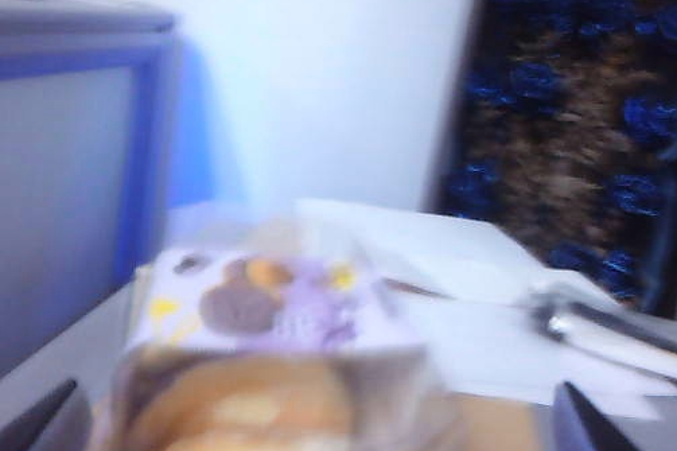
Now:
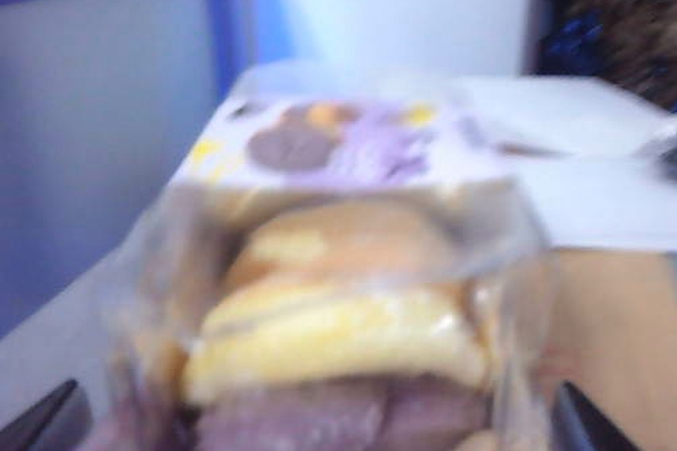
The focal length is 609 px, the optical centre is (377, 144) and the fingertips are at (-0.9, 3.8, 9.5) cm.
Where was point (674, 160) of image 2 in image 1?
[545, 316]
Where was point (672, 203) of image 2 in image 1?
[540, 356]
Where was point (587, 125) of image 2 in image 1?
[476, 269]
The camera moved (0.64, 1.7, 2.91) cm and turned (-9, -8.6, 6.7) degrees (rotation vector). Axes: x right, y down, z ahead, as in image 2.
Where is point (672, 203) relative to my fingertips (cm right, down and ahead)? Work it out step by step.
In image 1: (540, 356)
Lens distortion: small
Corrected for the turn = (540, 356) rotated by (9, 8.6, -6.7) degrees = (653, 236)
Disparity in y = 236 − 203 = 33 px
Pixels from centre = 236 − 144 = 92 px
Depth = (focal length × move down − pixels from centre × move ahead) / disparity = (609 × 1.7 − 92 × 2.91) / 33 = (1035.3 − 267.72) / 33 = 767.58 / 33 = 23.3 cm
Right of the camera = (x − centre x) × depth / focal length = (672 − 377) × 23.3 / 609 = 11.3 cm
Down from the camera = (y − centre y) × depth / focal length = (203 − 144) × 23.3 / 609 = 2.3 cm
From the fingertips = (right, down, depth) − fingertips = (11.3, 2.3, 23.3) − (-0.9, 3.8, 9.5) = (12.2, -1.5, 13.8) cm
Is that point where the fingertips would close? no
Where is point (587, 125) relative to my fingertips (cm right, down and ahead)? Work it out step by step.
In image 1: (476, 269)
Lens distortion: small
Corrected for the turn = (476, 269) rotated by (9, 8.6, -6.7) degrees = (579, 157)
Disparity in y = 157 − 125 = 32 px
Pixels from centre = 157 − 144 = 13 px
Depth = (focal length × move down − pixels from centre × move ahead) / disparity = (609 × 1.7 − 13 × 2.91) / 32 = (1035.3 − 37.83) / 32 = 997.47 / 32 = 31.2 cm
Right of the camera = (x − centre x) × depth / focal length = (587 − 377) × 31.2 / 609 = 10.8 cm
Down from the camera = (y − centre y) × depth / focal length = (125 − 144) × 31.2 / 609 = -1.0 cm
From the fingertips = (right, down, depth) − fingertips = (10.8, -1.0, 31.2) − (-0.9, 3.8, 9.5) = (11.7, -4.8, 21.7) cm
Is that point where the fingertips would close? no
